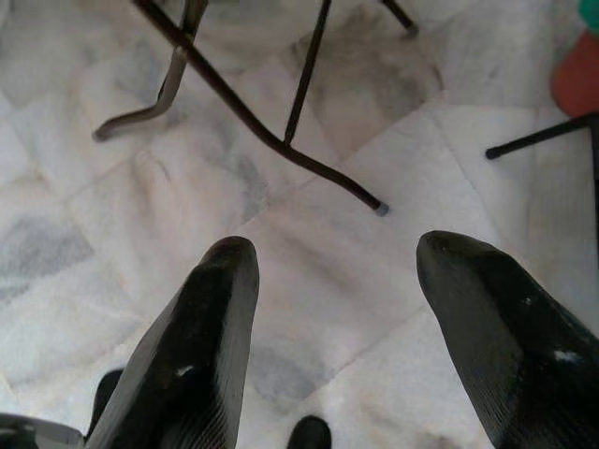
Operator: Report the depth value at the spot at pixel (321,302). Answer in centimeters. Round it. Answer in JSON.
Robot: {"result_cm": 69}
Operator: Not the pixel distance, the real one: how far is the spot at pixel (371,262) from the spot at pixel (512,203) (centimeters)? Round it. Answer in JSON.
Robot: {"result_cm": 32}
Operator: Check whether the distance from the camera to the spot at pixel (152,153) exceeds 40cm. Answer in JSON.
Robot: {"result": true}
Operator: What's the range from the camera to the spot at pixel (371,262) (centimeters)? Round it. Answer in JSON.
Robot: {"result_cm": 71}
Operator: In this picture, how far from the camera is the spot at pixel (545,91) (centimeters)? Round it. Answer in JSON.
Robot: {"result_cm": 85}
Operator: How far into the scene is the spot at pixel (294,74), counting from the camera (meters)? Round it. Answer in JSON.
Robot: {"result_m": 0.87}
